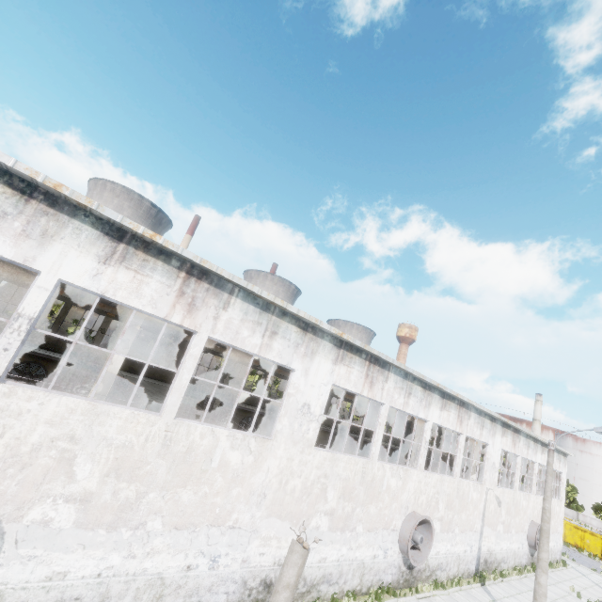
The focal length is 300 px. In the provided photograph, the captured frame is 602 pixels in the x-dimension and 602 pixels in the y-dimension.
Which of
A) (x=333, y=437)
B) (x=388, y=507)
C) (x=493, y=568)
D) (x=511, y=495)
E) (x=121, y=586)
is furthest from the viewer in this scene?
(x=333, y=437)

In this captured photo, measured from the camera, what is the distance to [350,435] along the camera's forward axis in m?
35.0

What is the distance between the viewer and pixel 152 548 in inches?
332

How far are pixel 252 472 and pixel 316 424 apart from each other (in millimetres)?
3012

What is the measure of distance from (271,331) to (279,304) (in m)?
1.08

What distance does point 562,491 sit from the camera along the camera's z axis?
1186 inches

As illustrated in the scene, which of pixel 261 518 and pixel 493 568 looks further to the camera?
pixel 493 568

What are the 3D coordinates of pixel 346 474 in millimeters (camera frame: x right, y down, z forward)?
(1956, 7441, 12906)

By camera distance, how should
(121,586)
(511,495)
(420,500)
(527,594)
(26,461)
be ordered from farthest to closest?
1. (511,495)
2. (527,594)
3. (420,500)
4. (121,586)
5. (26,461)

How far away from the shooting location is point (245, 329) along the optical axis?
10.4 metres

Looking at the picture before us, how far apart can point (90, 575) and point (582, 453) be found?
93.2m

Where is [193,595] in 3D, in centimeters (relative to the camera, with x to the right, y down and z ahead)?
(-323, 884, 902)

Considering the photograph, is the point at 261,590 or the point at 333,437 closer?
the point at 261,590

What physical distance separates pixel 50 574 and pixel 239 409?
2284cm

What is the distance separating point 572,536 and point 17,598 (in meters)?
56.4

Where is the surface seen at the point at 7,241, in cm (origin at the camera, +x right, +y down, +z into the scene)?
(-678, -138, 696)

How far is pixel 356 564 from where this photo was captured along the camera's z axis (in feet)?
42.8

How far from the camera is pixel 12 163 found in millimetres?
6742

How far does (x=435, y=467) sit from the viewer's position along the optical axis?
40375mm

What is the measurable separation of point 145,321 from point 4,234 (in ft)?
53.7

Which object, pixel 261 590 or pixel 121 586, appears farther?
pixel 261 590

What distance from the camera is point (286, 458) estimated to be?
11.2 m

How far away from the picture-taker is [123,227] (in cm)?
818
